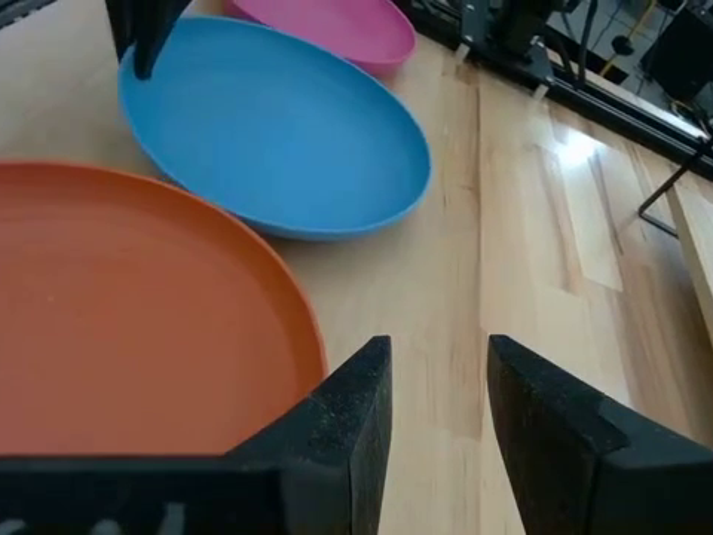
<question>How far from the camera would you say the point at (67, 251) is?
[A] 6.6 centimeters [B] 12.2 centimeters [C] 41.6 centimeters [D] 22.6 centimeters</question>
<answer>[D] 22.6 centimeters</answer>
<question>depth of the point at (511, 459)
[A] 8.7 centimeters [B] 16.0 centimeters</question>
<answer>[A] 8.7 centimeters</answer>
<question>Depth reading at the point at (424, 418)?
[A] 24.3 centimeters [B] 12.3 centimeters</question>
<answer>[A] 24.3 centimeters</answer>
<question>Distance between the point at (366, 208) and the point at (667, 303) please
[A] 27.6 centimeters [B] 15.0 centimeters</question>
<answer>[A] 27.6 centimeters</answer>
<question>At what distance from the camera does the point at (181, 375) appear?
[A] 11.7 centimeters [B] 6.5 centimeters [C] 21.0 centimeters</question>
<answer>[C] 21.0 centimeters</answer>
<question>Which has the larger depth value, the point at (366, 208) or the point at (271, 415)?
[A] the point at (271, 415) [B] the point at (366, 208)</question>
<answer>[B] the point at (366, 208)</answer>
